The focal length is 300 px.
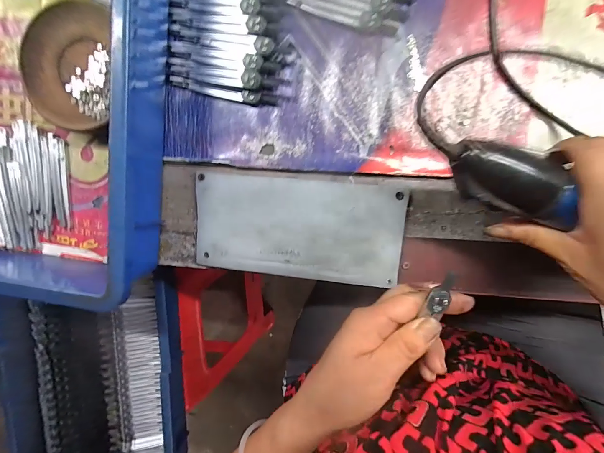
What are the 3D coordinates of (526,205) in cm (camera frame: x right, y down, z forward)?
(15.0, -1.4, 20.0)

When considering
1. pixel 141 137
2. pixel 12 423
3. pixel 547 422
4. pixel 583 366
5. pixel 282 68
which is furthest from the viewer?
pixel 12 423

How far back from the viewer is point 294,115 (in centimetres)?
28.3

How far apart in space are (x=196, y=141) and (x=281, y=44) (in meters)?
0.122

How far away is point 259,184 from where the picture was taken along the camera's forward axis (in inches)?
11.28

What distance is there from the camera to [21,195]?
30.9cm

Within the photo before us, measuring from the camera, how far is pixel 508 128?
0.261 m

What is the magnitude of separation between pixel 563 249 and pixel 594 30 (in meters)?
0.192

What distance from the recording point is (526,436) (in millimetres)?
186

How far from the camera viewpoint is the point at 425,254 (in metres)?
0.281

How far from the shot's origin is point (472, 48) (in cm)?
25.6

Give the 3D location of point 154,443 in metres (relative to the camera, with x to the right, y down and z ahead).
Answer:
(-0.257, 0.378, 0.521)

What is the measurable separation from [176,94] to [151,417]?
528 millimetres

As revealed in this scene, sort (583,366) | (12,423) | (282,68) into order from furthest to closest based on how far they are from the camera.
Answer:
(12,423), (583,366), (282,68)

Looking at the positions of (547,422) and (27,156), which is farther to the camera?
(27,156)

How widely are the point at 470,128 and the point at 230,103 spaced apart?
22.2 centimetres

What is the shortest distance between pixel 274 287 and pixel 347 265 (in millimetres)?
722

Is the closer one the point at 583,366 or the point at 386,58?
the point at 386,58

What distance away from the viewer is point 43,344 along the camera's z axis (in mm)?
452

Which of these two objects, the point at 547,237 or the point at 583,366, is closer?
the point at 547,237

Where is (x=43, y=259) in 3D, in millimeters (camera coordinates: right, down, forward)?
(-278, 35, 321)

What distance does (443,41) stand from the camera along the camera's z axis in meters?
0.261

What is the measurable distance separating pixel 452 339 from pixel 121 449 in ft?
1.809
